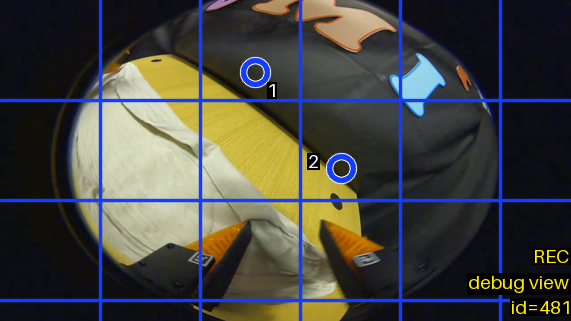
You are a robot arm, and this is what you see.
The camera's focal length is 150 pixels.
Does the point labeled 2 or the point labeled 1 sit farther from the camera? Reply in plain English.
In this photo, of the point labeled 2 and the point labeled 1, the more distant one is the point labeled 2.
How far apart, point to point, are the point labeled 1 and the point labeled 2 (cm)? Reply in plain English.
Straight-line distance, the point labeled 1 to the point labeled 2: 45.8 cm.
